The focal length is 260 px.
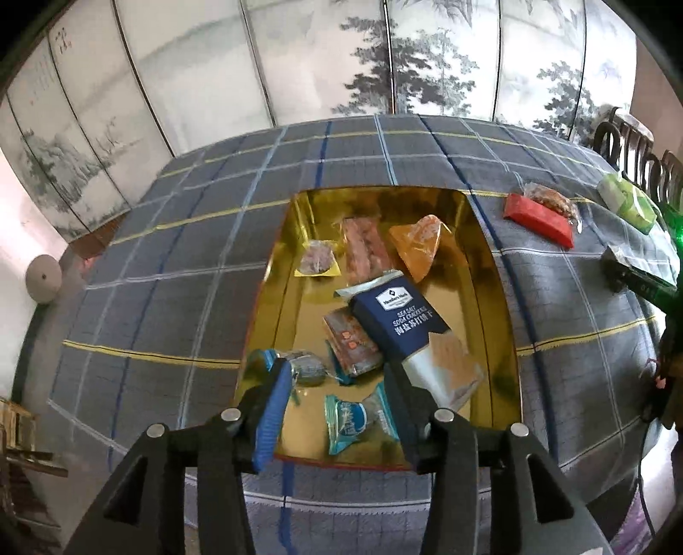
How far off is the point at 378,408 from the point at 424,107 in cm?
110.0

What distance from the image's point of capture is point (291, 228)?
0.240 meters

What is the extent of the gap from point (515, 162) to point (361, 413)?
0.473m

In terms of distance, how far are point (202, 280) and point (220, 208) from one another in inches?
5.47

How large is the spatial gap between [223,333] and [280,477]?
0.454 feet

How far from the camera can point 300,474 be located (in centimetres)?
15.4

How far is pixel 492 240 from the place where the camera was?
0.249 metres

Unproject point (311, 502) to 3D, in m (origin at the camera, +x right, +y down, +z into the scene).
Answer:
(-0.017, 0.145, 0.141)

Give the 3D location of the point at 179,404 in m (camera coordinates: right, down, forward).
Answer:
(-0.143, 0.099, 0.192)

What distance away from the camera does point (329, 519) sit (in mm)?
132

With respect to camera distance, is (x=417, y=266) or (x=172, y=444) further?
(x=417, y=266)

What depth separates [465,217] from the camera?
0.750 feet

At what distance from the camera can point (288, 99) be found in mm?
812

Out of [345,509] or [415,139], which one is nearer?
[345,509]

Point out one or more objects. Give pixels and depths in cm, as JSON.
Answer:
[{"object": "teal snack", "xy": [358, 420], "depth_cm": 15.0}]

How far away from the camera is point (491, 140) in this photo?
1.300 ft

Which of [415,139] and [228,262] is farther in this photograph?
[415,139]

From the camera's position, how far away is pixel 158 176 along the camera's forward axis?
50.2 centimetres
